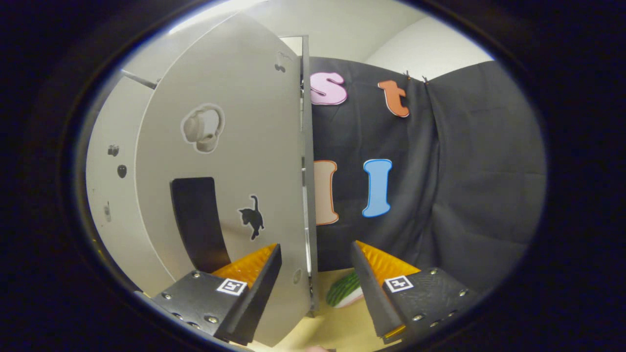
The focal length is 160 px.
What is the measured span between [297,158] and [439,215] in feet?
2.938

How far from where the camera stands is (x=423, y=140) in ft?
2.270

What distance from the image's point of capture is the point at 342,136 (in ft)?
2.127

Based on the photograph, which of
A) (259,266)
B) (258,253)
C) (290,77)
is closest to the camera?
(259,266)

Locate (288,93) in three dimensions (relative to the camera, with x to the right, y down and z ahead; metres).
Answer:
(-0.046, -0.183, 0.247)

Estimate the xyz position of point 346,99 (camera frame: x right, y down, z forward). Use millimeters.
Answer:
(154, -435, 639)

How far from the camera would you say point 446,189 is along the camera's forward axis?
0.643 meters

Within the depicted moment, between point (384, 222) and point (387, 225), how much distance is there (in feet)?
0.099

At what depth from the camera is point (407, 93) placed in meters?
0.686

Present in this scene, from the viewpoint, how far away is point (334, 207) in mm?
669

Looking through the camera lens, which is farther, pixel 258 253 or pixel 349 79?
pixel 349 79

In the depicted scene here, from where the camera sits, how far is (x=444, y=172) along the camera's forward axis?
667 mm

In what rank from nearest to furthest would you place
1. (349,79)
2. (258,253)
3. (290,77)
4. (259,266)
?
(259,266) → (258,253) → (290,77) → (349,79)

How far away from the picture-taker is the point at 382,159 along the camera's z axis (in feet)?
2.223

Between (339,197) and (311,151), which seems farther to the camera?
(339,197)

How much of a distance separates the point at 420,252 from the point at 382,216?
1.631 feet

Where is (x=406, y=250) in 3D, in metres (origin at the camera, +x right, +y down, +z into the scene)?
(0.563, 0.484, 0.740)

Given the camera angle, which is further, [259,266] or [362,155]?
[362,155]

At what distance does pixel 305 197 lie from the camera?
29.1 centimetres

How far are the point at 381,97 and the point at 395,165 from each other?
423mm

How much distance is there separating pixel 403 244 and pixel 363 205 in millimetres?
421

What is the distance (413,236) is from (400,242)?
0.106m

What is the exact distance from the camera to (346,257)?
2.310 feet
